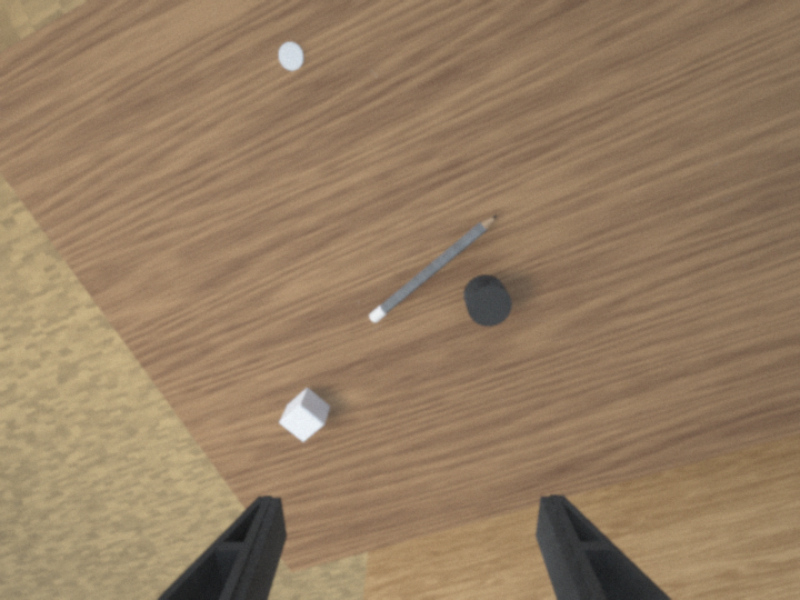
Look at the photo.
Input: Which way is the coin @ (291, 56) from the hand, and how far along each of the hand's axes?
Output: left: 0.086 m, up: 0.145 m and forward: 0.272 m
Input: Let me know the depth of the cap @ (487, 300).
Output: 0.343 m
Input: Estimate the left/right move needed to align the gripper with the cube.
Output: left: 0.094 m
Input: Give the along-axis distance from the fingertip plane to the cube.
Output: 0.250 m
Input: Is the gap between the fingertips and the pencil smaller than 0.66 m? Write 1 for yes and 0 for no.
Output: 1
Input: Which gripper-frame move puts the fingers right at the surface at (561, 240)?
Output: right: 0.130 m, up: 0.009 m and forward: 0.273 m
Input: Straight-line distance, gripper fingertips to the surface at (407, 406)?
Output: 0.322 m
